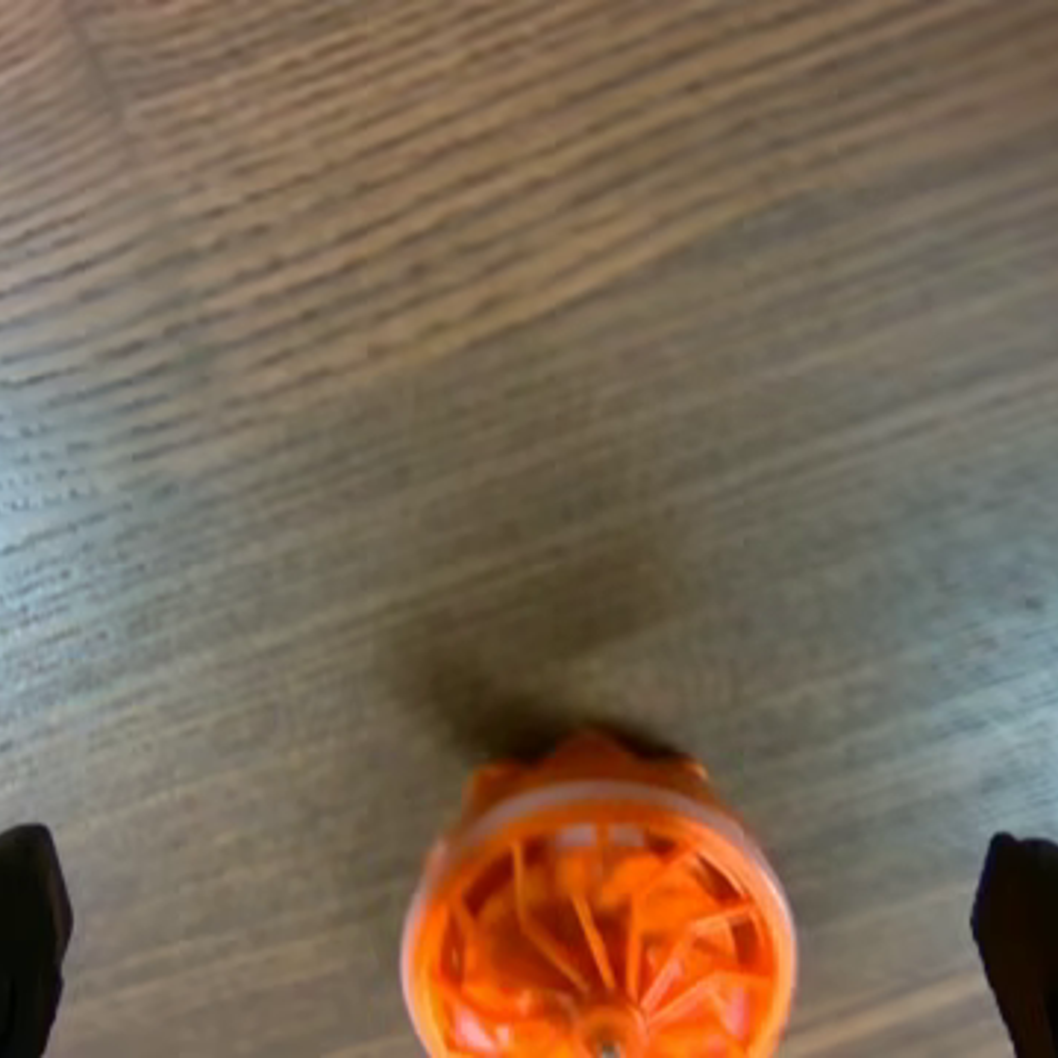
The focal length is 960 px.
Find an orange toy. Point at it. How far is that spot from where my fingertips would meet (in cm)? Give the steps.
Where the fingertips would meet: pixel (544, 875), depth ≈ 9.5 cm
Orange toy: pixel (598, 924), depth ≈ 11.8 cm
Forward = object depth − fingertip depth = 11.8 − 9.5 = 2.3 cm
Right of the fingertips ≈ 0.7 cm
Down from the fingertips ≈ 1.5 cm
Distance = √(forward² + right² + down²) = √(2.3² + 0.7² + 1.5²) = 2.8 cm
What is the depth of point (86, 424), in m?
0.13
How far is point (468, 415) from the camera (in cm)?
13.3
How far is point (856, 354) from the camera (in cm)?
13.2
